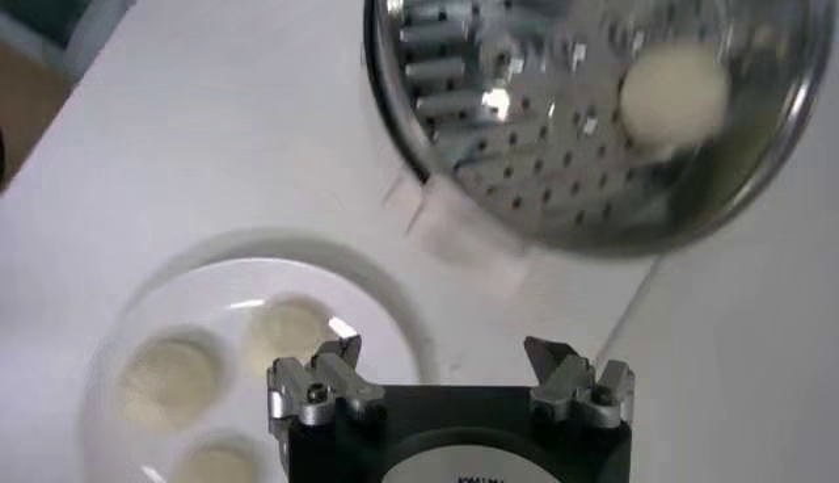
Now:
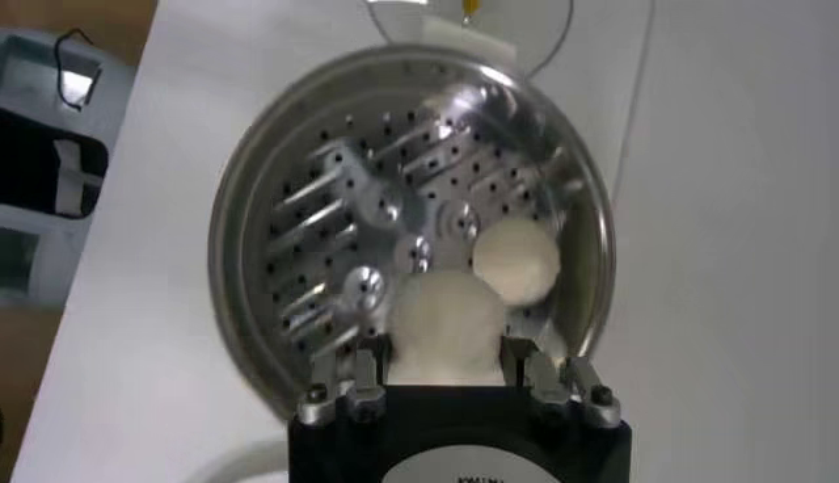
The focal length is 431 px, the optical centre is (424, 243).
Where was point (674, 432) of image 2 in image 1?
[734, 354]
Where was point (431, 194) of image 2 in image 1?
out of view
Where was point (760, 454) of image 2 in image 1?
[812, 404]
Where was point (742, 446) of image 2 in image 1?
[796, 391]
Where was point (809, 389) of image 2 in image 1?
out of view
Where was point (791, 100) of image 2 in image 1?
out of view
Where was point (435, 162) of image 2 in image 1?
out of view
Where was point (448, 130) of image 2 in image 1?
out of view
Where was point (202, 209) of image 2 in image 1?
out of view
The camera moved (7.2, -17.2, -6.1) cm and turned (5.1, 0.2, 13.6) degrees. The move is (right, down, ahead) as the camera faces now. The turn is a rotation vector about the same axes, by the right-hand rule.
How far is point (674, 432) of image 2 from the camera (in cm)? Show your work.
Same point in image 1: (734, 354)
Lens distortion: small
Without the rotation = (734, 354) rotated by (-5.1, -0.2, -13.6) degrees = (760, 317)
Disparity in y = 317 - 432 = -115 px
Pixels from centre = 317 - 243 = 74 px
Depth = (focal length · move down - pixels from centre · move ahead) / disparity = (431 · (-17.2) - 74 · (-6.1)) / (-115) = (-7413.2 - (-451.4)) / (-115) = -6961.8 / (-115) = 60.5 cm
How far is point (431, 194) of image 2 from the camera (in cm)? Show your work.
Same point in image 1: out of view, so can't triangulate
Depth ≈ 38.3 cm
